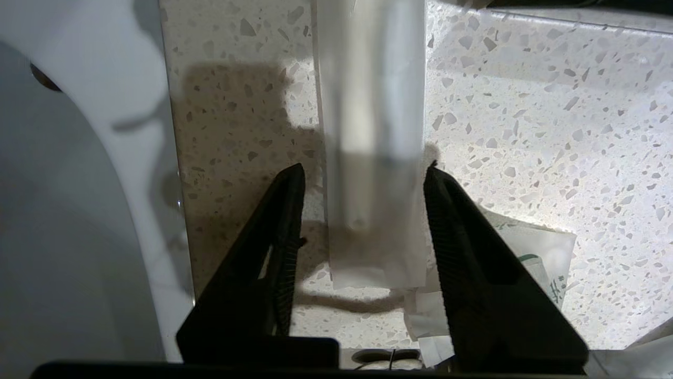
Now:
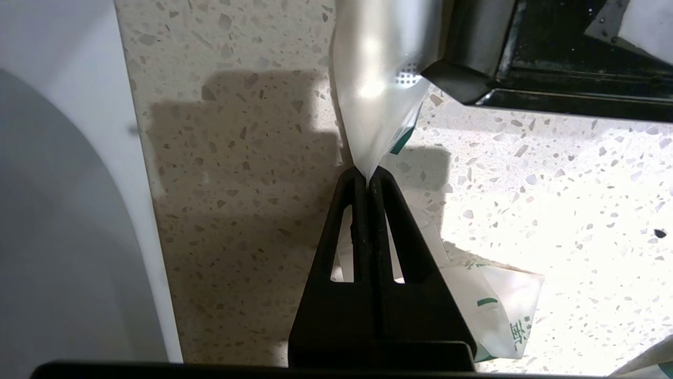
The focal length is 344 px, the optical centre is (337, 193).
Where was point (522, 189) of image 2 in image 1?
[568, 146]
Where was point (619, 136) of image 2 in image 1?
[671, 89]
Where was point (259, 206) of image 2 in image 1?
[294, 159]
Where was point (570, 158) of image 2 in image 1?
[619, 112]
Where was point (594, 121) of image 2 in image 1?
[649, 72]
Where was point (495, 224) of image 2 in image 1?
[536, 183]
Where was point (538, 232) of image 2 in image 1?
[578, 193]
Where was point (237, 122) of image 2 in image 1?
[276, 63]
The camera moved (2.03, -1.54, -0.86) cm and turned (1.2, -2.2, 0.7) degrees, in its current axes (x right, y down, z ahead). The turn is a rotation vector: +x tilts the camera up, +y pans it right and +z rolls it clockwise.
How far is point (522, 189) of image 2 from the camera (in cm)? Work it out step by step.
Match in image 1: (568, 146)
Lens distortion: small
Corrected for the turn = (568, 146) rotated by (-1.2, 2.2, -0.7) degrees = (586, 149)
Shift in x = 586 - 522 = 64 px
Pixels from centre = 586 - 337 = 249 px
Depth = (focal length * move right - pixels from centre * move ahead) / shift = (344 * 2.03 - 249 * (-0.86)) / 64 = (698.32 - (-214.14)) / 64 = 912.46 / 64 = 14.3 cm
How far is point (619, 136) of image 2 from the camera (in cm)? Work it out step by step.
Match in image 1: (671, 89)
Lens distortion: small
Corrected for the turn = (671, 89) rotated by (-1.2, 2.2, -0.7) degrees = (694, 89)
Shift in x = 694 - 619 = 75 px
Pixels from centre = 694 - 337 = 357 px
Depth = (focal length * move right - pixels from centre * move ahead) / shift = (344 * 2.03 - 357 * (-0.86)) / 75 = (698.32 - (-307.02)) / 75 = 1005.34 / 75 = 13.4 cm
